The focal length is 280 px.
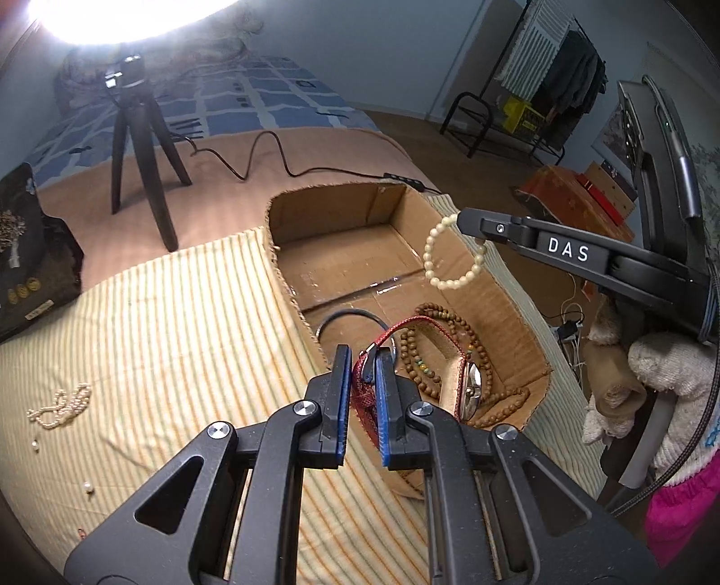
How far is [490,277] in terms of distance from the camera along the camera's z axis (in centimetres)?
24.6

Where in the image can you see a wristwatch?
(470, 389)

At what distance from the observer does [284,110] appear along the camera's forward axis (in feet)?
1.734

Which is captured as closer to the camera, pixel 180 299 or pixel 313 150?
pixel 180 299

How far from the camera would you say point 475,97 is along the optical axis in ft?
4.424

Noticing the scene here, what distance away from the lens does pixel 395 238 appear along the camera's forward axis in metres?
0.321

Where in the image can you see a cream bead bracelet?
(450, 257)

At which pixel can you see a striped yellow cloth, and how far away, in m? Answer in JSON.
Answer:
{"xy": [171, 315], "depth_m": 0.197}

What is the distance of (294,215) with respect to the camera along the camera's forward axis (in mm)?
251

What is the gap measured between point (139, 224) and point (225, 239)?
0.401 ft

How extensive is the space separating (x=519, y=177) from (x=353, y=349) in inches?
79.74

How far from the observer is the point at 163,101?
18.32 inches

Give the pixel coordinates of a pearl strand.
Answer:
[61,405]

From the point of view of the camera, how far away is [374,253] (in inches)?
11.68

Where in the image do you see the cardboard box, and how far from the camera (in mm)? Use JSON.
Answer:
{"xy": [288, 252], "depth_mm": 265}

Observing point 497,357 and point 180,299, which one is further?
point 497,357

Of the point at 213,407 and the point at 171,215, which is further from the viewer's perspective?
the point at 171,215

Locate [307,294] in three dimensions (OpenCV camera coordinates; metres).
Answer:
(-0.048, 0.009, 0.243)

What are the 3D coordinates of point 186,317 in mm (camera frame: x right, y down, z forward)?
(-148, 29, 201)

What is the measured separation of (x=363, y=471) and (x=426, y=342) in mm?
129

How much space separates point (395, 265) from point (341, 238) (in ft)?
0.212

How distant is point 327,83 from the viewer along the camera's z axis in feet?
4.327
